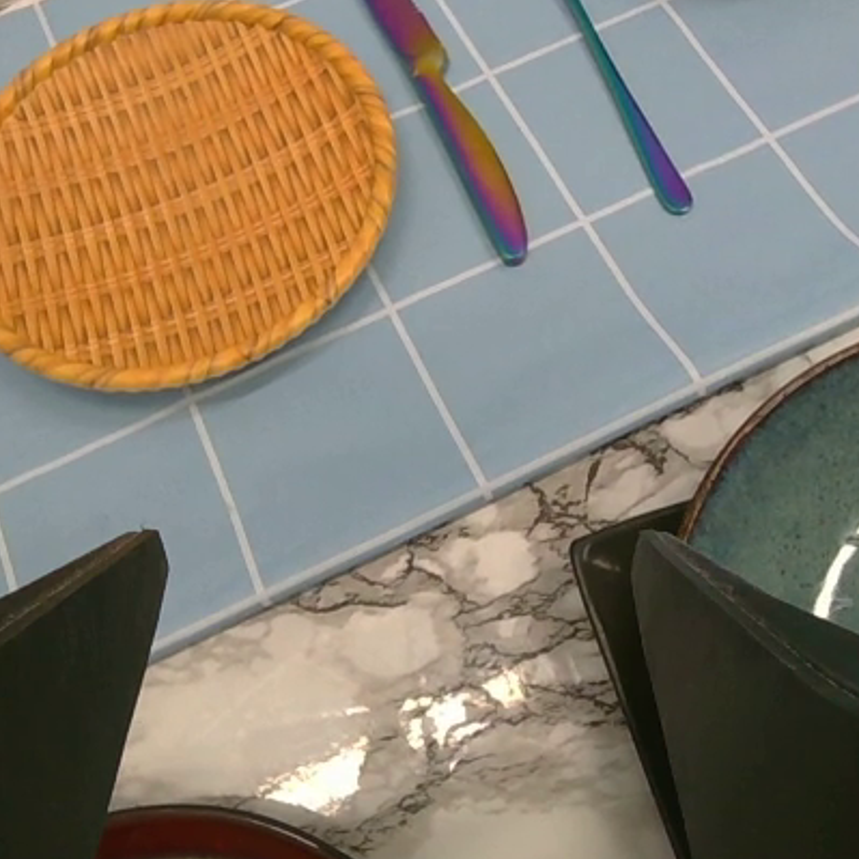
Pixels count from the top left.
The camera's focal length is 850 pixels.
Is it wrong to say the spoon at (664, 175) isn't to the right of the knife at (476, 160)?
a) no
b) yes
b
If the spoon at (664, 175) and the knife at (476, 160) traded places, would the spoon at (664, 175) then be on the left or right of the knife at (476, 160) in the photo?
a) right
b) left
b
